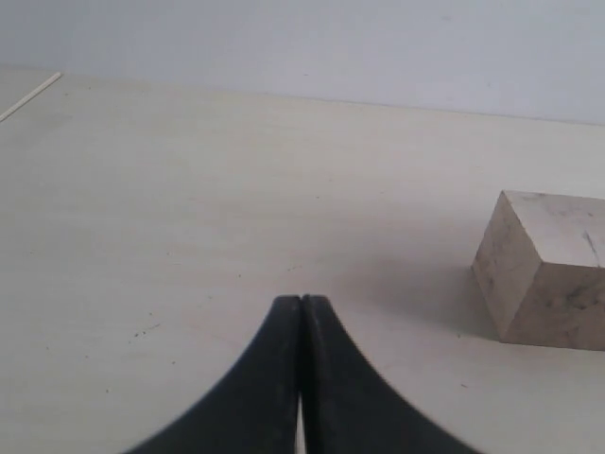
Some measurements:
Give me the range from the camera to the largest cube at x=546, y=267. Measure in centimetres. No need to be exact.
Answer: Its depth is about 28 centimetres.
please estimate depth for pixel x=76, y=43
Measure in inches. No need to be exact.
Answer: It's about 26 inches away.
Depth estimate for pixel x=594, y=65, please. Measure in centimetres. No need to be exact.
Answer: It's roughly 61 centimetres from the lens.
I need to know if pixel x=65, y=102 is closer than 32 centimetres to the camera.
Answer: nope
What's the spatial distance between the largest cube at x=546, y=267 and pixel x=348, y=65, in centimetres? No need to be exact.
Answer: roughly 43 centimetres
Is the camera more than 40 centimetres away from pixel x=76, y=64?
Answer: yep
